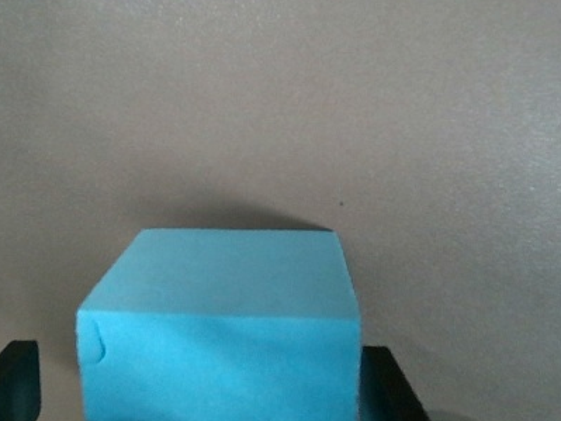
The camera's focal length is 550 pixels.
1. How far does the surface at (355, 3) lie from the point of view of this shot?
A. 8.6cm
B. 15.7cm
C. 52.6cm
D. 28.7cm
B.
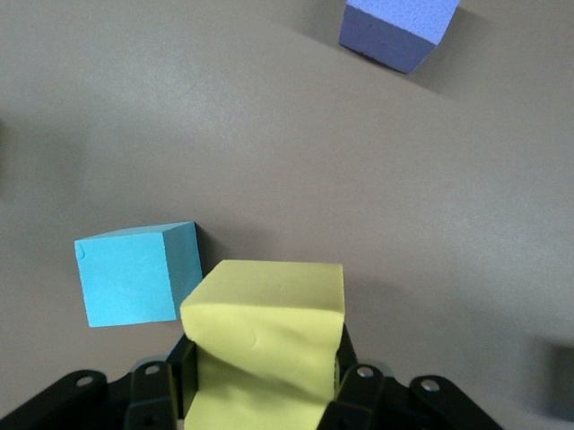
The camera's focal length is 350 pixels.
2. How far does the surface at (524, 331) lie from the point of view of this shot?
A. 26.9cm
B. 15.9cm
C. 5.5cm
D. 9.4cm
A.
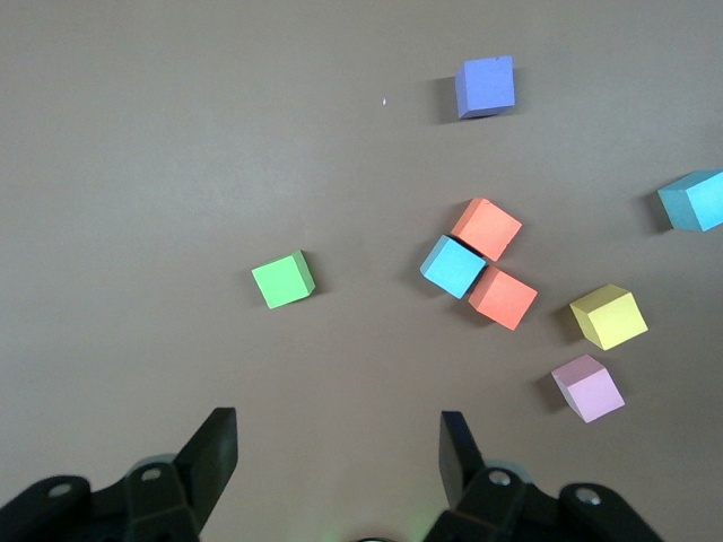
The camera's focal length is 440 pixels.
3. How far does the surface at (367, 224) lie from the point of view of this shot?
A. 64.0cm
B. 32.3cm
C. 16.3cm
A.
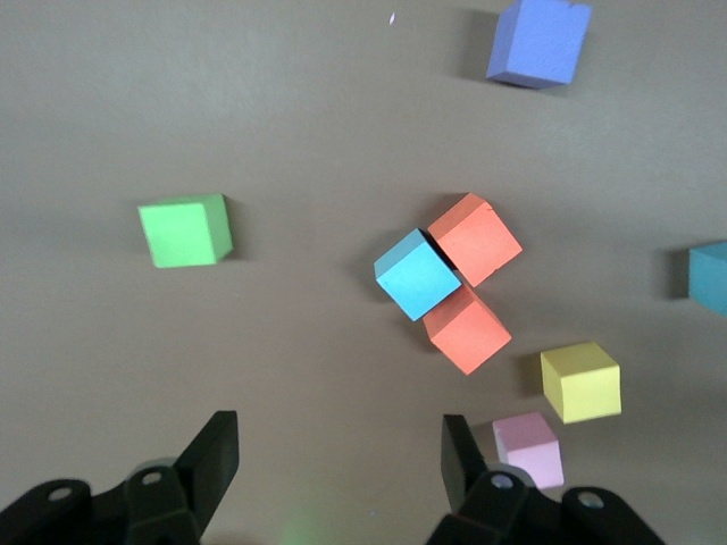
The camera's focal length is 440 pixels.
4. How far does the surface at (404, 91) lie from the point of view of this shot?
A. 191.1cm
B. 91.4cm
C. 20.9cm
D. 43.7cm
D.
